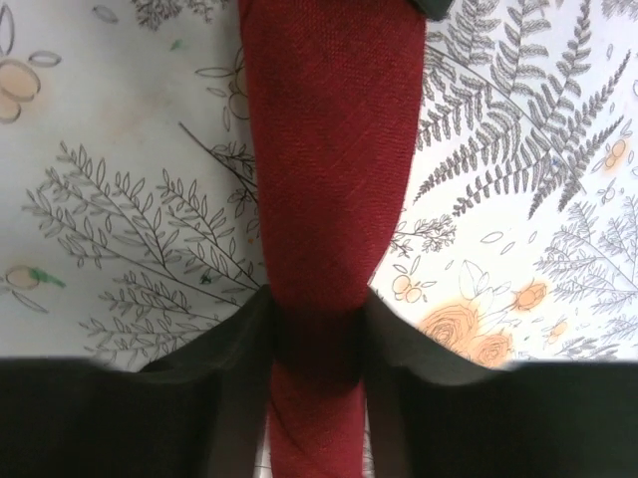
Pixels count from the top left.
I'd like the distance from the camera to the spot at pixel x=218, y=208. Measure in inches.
5.2 inches.
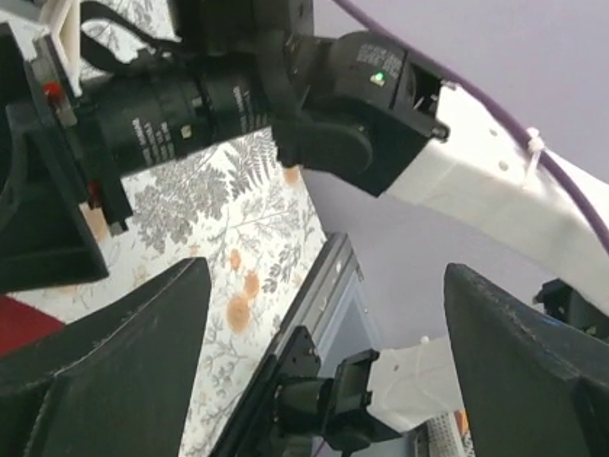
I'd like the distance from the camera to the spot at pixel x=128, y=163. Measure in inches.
11.9 inches.
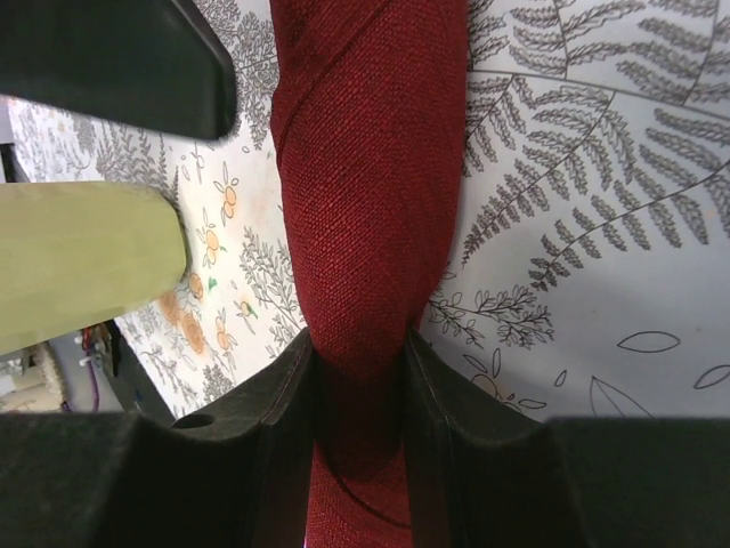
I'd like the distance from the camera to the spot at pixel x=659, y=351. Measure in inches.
3.9 inches.
